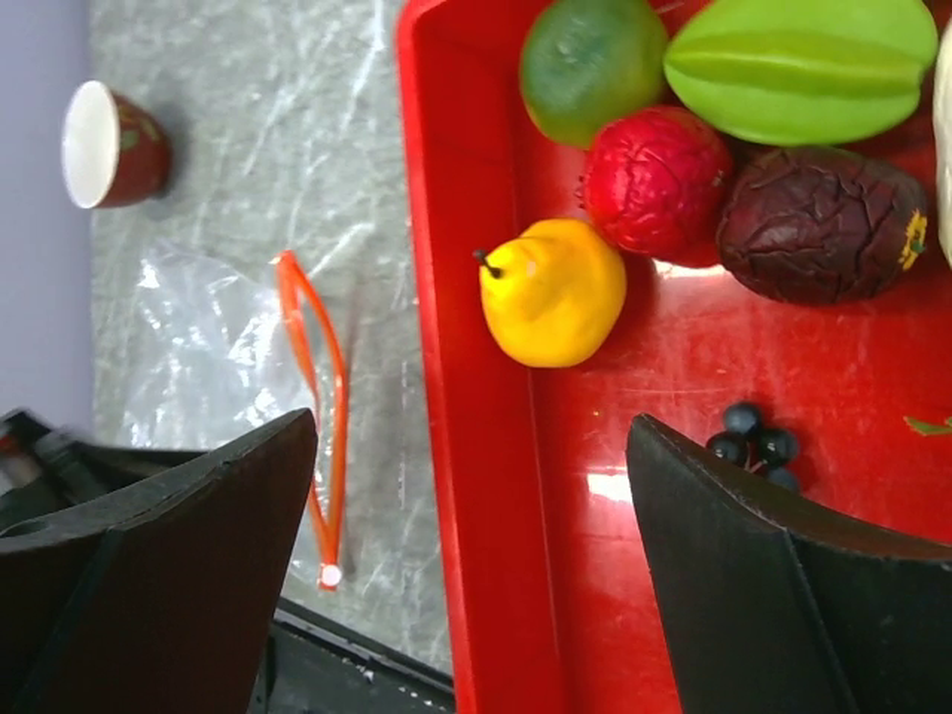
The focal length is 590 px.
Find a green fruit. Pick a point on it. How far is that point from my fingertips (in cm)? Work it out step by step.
Where the fingertips would meet: at (466, 426), depth ≈ 14.9 cm
Green fruit: at (592, 52), depth ≈ 26.1 cm
Forward = object depth - fingertip depth = 26.1 - 14.9 = 11.2 cm
Right of the fingertips ≈ 5.3 cm
Down from the fingertips ≈ -15.4 cm
Straight-line distance = sqrt(forward^2 + right^2 + down^2) = sqrt(11.2^2 + 5.3^2 + (-15.4)^2) = 19.8 cm
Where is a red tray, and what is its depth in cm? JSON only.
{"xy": [554, 613], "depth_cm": 33.9}
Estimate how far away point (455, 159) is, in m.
0.311
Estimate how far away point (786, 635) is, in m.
0.070
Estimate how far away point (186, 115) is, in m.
0.561
